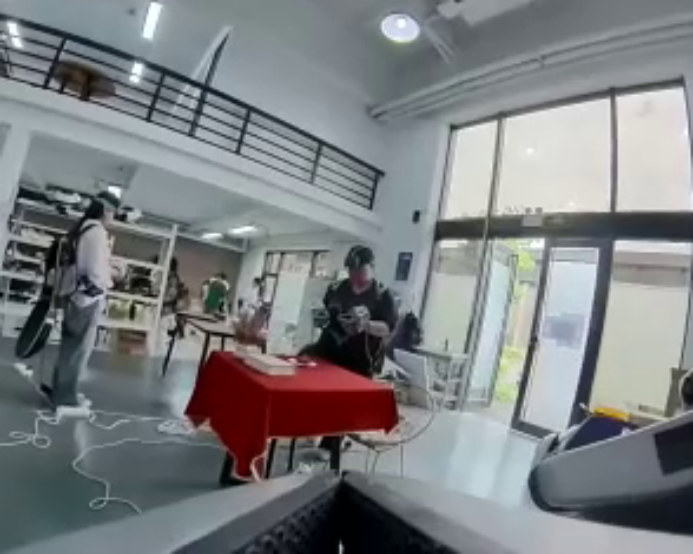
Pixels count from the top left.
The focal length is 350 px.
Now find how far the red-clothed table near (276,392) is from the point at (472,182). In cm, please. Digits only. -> 488
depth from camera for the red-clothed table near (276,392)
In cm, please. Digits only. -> 130
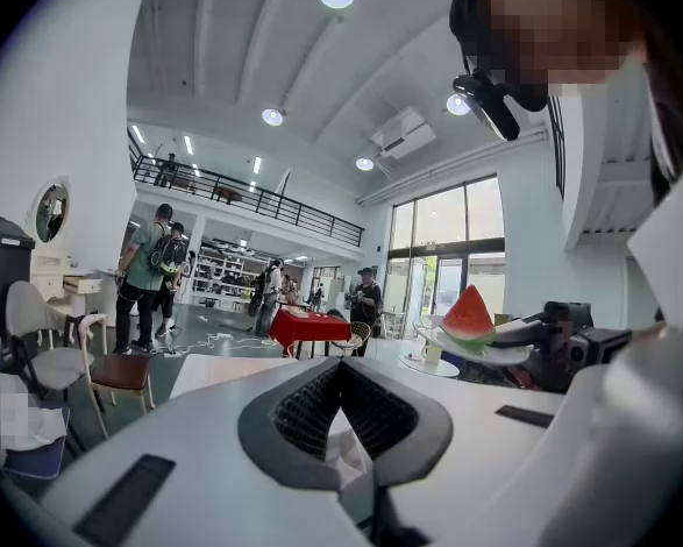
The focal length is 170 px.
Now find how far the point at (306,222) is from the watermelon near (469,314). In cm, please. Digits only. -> 577
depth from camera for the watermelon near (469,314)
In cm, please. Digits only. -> 18
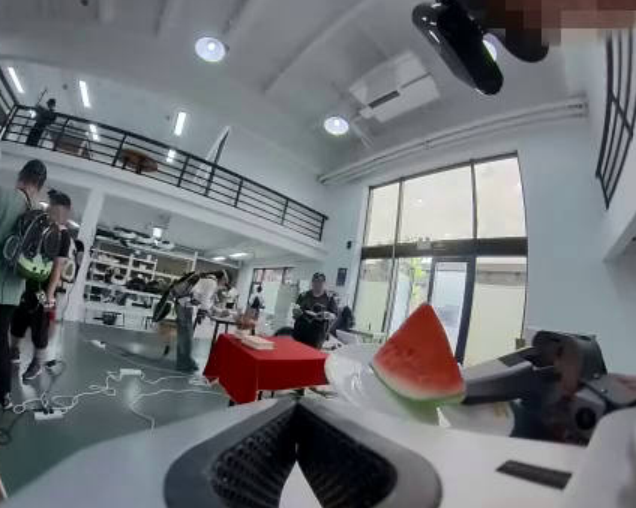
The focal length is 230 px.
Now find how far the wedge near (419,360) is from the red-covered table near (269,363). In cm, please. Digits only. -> 126
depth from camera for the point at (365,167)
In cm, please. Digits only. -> 562
